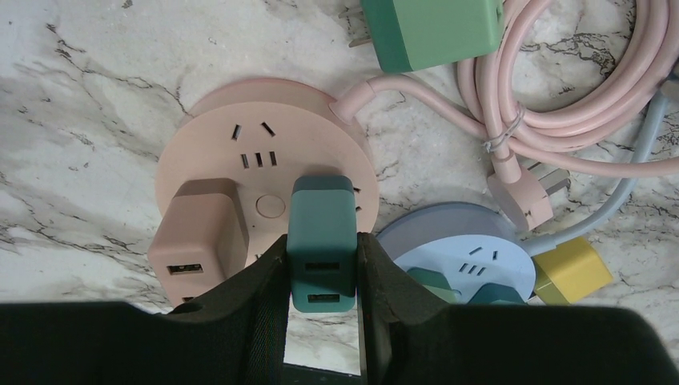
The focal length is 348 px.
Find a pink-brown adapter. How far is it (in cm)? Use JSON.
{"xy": [200, 233], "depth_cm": 13.3}
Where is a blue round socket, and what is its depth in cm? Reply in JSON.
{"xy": [480, 254], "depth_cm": 19.9}
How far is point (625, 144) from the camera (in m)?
0.195
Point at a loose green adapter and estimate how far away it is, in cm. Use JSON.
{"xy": [432, 28], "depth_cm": 12.2}
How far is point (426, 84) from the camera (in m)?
0.169
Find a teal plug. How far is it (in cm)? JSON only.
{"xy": [322, 233], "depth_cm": 12.6}
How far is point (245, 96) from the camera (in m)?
0.148
